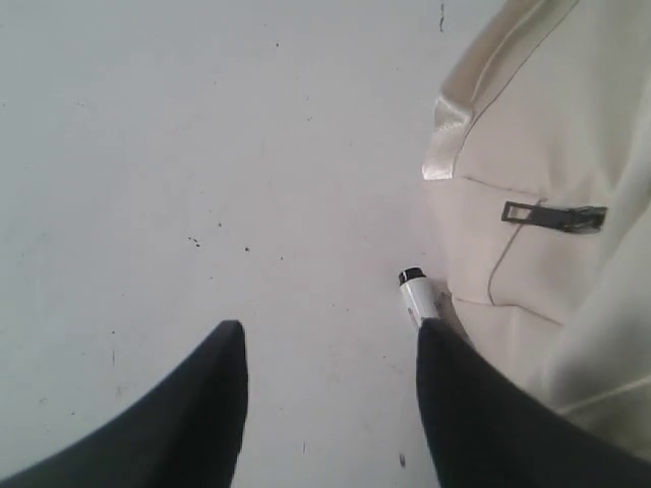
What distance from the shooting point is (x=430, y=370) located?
10.5cm

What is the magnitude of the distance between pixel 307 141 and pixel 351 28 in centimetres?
10.7

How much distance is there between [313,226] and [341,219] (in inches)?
0.61

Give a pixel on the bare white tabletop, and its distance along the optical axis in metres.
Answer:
(153, 153), 0.304 metres

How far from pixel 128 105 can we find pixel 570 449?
32.3cm

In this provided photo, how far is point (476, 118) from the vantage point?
288 millimetres

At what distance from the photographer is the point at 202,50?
35.2 cm

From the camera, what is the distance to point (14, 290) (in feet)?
0.847

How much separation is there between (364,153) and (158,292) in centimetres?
13.8

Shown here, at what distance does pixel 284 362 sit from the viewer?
0.755 feet

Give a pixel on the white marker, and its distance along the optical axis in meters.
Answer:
[414, 298], 0.233 meters

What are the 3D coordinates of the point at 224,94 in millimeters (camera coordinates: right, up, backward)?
(-65, 84, -328)

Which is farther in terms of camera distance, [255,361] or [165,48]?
[165,48]

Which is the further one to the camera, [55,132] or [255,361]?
[55,132]

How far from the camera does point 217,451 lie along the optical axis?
0.093 m

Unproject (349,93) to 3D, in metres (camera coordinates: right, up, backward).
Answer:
(0.016, 0.083, -0.322)

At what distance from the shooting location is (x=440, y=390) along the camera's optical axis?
0.325 ft

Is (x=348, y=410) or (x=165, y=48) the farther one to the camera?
(x=165, y=48)

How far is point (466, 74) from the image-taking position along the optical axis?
300mm
